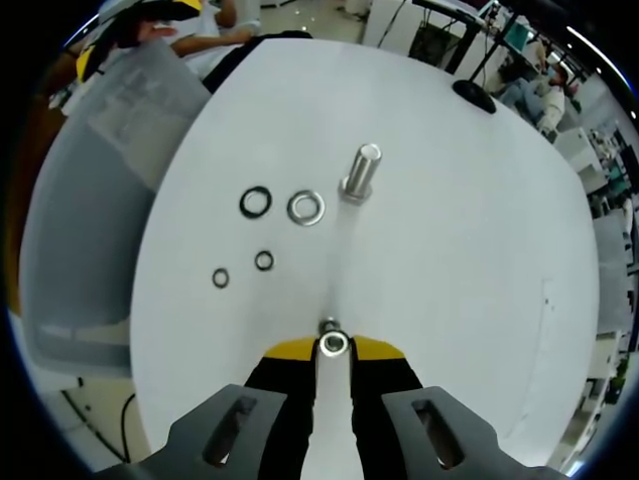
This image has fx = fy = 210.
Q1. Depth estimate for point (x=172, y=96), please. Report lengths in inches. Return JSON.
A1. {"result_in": 8.0}

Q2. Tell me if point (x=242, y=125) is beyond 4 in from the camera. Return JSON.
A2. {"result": true}

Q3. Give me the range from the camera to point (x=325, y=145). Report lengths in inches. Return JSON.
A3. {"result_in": 8.8}

